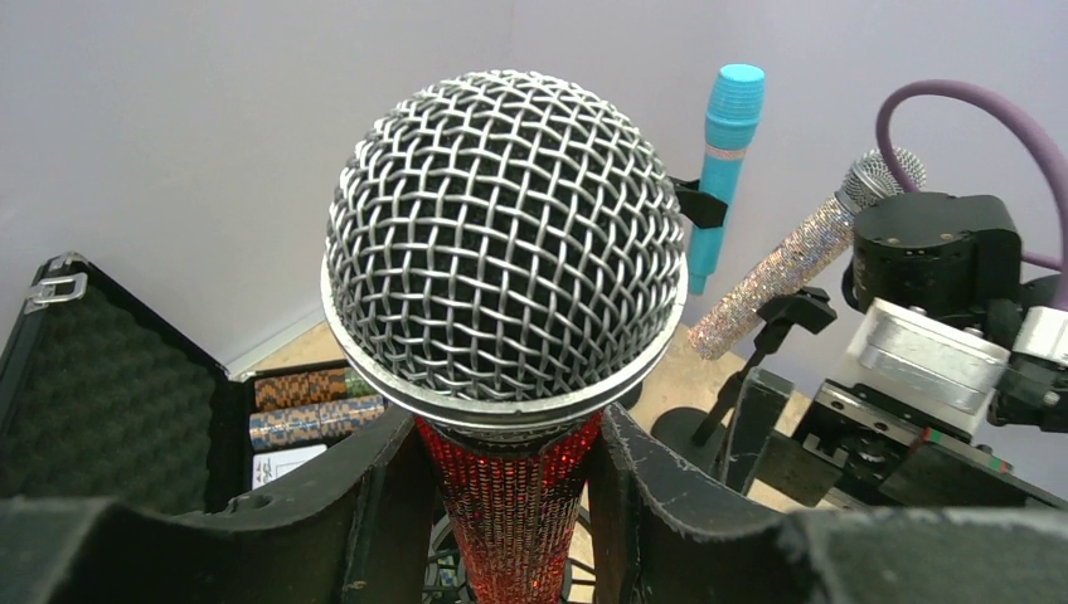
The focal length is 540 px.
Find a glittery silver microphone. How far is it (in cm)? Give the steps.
Pixel: (818, 242)
Edge pixels: (780, 244), (814, 277)
Size in the image = √((814 - 780)² + (277 - 244)²) = 47 px
Physical size ≈ 3.9 cm
Distance = focal length · physical size / size in the image = 540 · 3.9 / 47 = 44.8 cm
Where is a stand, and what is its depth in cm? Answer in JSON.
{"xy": [688, 428], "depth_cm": 67.5}
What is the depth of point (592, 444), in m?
0.104
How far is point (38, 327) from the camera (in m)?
0.387
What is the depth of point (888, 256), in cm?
26.8
